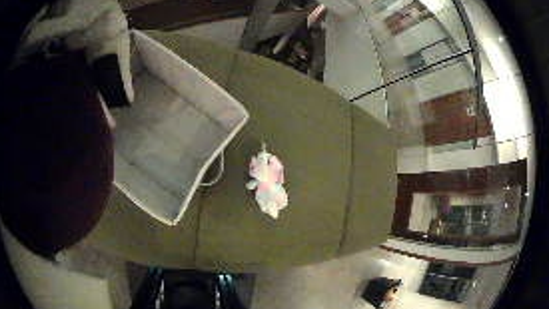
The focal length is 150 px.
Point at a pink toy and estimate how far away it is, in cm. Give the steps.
Location: (266, 168)
Edges: (250, 162), (286, 202)
Size in pixels = √((286 − 250)² + (202 − 162)²) = 54 px
Actual size ≈ 13.1 cm
Depth = focal length × actual size / size in pixels = 150 × 13.1 / 54 = 36.4 cm
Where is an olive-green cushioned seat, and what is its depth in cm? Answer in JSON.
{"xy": [336, 152], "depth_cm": 56.1}
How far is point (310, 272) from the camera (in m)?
1.043
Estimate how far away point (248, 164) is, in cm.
42.2
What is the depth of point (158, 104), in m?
0.328
